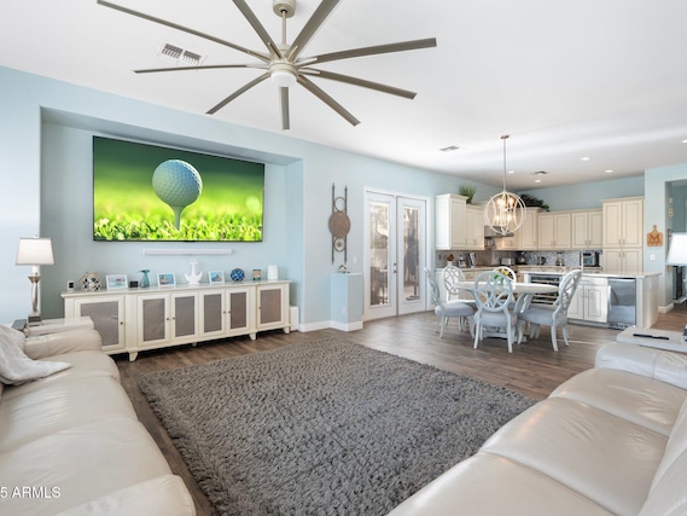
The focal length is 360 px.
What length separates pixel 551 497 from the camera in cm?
105

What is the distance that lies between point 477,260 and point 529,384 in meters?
5.80

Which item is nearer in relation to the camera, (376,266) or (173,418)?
(173,418)

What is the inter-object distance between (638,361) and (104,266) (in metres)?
5.15

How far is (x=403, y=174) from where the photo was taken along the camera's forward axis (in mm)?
6914

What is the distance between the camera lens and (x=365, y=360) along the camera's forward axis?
3.91 m

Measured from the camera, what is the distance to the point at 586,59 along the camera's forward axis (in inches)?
118

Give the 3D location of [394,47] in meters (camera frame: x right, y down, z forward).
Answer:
(0.28, -1.15, 1.98)

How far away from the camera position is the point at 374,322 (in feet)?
20.4

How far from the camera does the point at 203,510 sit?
170 cm

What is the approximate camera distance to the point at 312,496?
174cm

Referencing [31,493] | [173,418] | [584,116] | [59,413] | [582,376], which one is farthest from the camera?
[584,116]

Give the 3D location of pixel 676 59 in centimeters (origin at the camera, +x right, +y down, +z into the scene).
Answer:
(281, -167, 292)

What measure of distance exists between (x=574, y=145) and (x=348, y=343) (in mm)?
4499

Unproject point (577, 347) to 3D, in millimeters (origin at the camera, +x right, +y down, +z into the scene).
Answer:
(2886, 1099, 4323)

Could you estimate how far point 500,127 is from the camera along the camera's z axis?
467cm

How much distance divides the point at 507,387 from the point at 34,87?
517cm

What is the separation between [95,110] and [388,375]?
3.99 meters

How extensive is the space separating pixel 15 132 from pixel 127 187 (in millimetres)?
1092

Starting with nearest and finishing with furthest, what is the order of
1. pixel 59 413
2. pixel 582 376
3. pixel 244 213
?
pixel 59 413
pixel 582 376
pixel 244 213

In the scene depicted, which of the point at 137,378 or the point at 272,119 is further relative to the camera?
the point at 272,119

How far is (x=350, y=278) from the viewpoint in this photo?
5.55 metres
